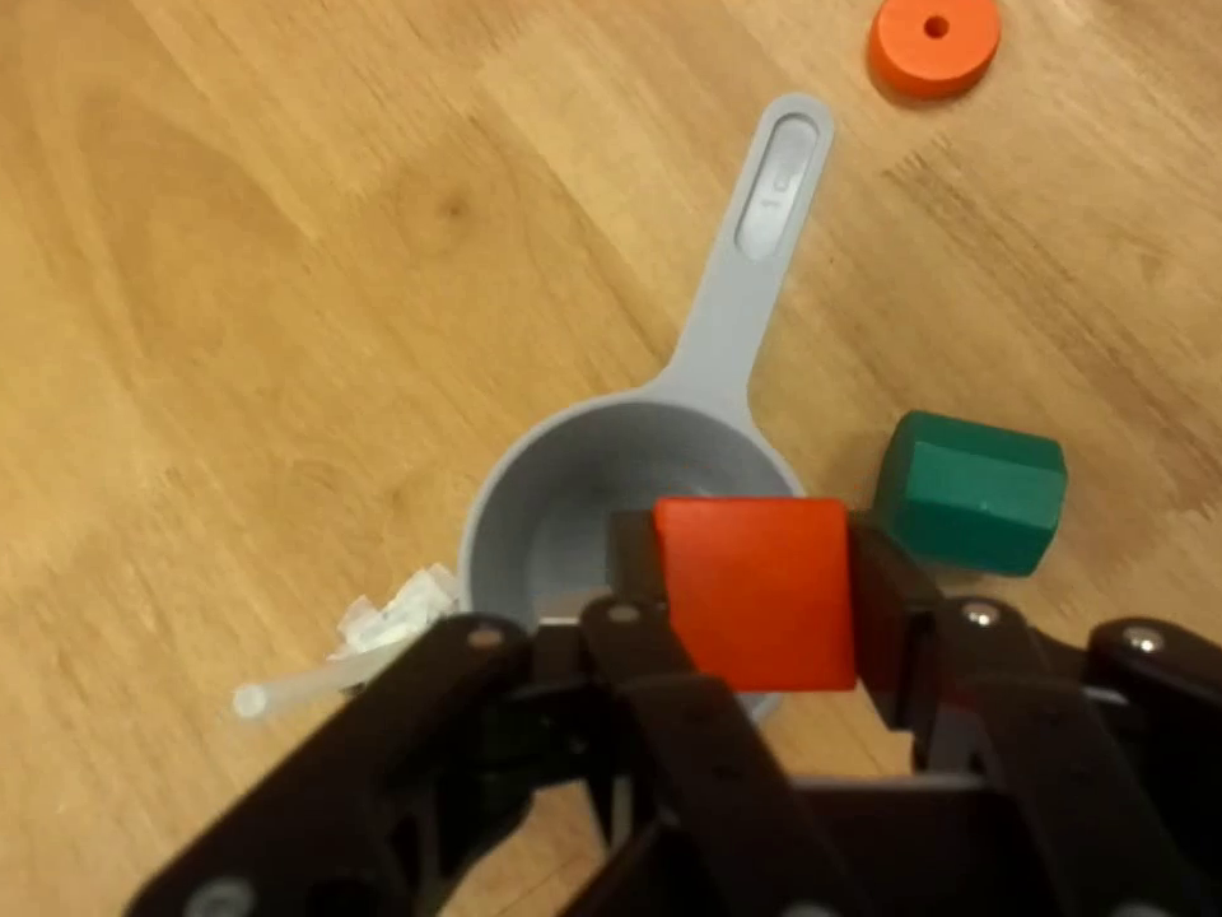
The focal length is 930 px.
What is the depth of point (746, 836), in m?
0.078
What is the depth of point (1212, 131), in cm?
27.8
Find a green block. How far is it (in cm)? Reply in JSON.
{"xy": [973, 475], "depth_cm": 23.4}
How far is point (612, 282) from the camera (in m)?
0.292
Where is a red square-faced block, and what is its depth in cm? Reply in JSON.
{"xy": [752, 552], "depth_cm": 16.0}
